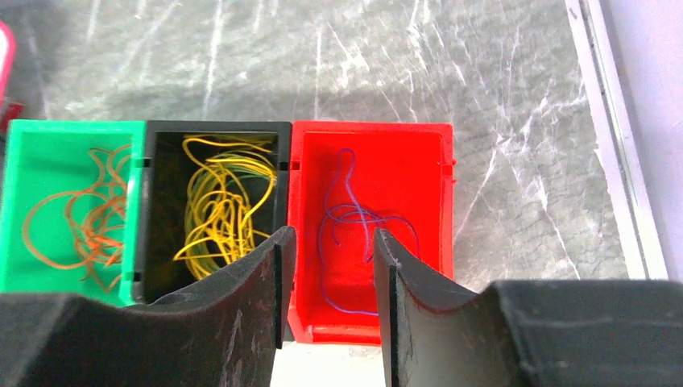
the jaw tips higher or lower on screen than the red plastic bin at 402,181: lower
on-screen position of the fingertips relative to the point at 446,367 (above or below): above
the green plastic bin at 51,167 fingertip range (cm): 31.0
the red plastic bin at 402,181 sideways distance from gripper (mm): right 56
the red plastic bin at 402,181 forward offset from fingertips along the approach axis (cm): 13.6
